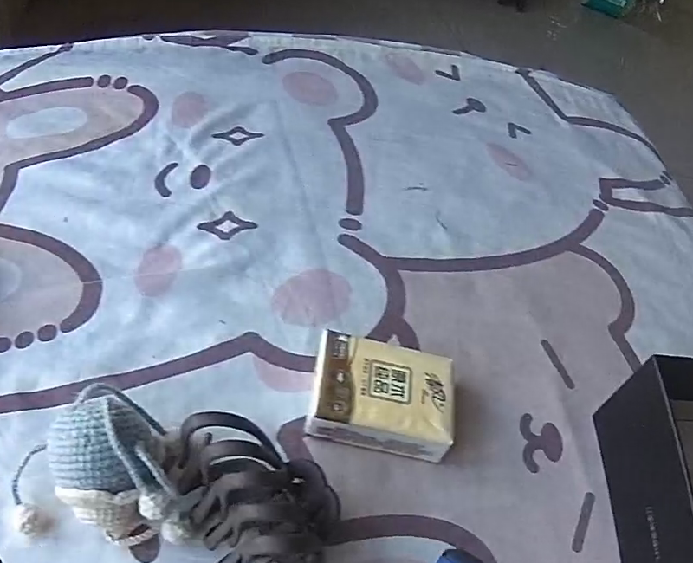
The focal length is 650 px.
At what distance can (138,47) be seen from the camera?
54.8 cm

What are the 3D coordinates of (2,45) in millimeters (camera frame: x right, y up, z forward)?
(-320, 249, 544)

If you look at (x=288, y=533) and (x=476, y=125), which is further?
(x=476, y=125)

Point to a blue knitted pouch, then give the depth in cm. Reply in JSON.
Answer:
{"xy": [91, 449], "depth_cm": 25.4}

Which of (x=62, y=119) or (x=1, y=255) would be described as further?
(x=62, y=119)

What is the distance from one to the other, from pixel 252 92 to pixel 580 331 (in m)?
0.32

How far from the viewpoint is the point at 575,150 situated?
0.57 meters

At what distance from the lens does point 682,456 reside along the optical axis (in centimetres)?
28.8

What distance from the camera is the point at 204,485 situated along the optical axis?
0.28 m

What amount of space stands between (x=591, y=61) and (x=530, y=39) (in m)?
0.12

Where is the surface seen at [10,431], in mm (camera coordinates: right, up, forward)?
(-177, -76, 302)

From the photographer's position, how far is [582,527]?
1.078 feet

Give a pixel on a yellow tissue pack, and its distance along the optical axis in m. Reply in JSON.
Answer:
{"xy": [381, 404], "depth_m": 0.321}

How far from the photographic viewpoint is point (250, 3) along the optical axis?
3.317 ft

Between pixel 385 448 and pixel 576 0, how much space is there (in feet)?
4.45

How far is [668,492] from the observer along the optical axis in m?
0.29

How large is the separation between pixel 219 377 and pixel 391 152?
0.25 meters

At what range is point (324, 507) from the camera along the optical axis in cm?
27.4

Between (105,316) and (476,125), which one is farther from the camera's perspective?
(476,125)

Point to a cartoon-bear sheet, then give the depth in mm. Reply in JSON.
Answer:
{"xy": [238, 189], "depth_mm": 442}
